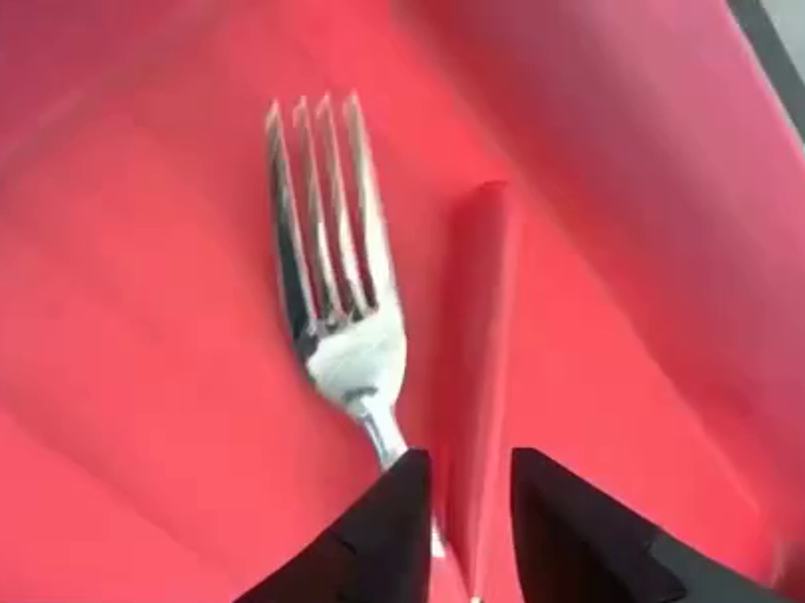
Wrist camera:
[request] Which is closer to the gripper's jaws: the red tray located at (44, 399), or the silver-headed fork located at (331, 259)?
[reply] It would be the silver-headed fork.
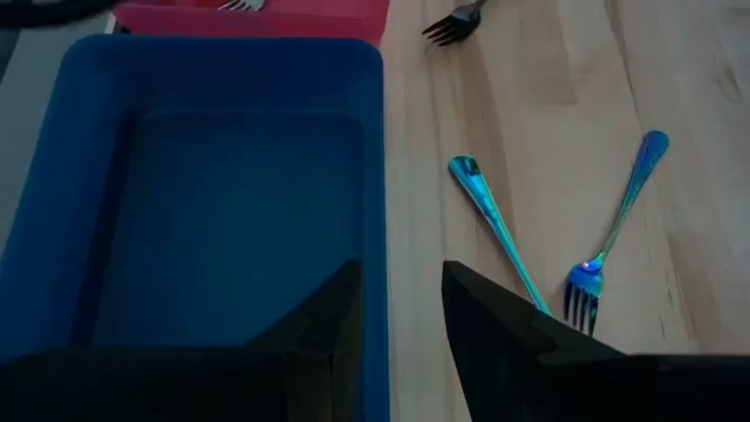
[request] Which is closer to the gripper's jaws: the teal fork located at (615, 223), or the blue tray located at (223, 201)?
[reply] It would be the blue tray.
